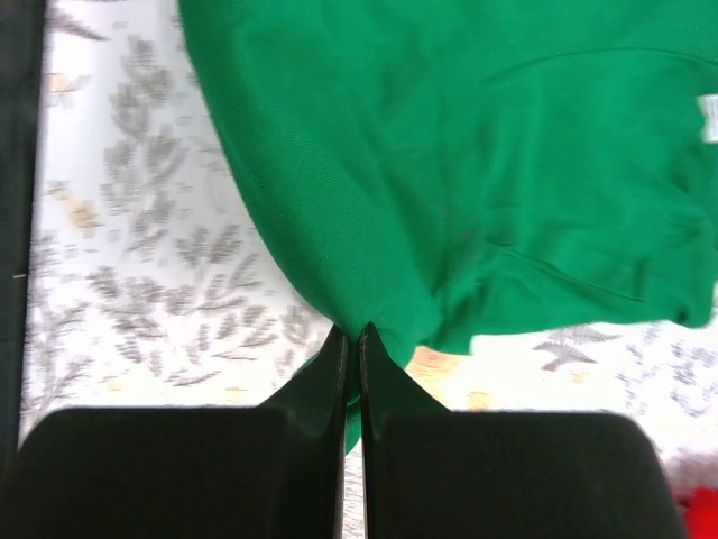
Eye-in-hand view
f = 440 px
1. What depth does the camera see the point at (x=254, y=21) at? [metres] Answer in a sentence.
From the lens, the point at (x=254, y=21) is about 0.203 m away.
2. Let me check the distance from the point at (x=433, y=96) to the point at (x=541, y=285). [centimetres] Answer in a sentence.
Measured point to point, the point at (x=433, y=96) and the point at (x=541, y=285) are 13.6 cm apart.
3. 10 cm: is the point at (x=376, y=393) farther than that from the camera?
No.
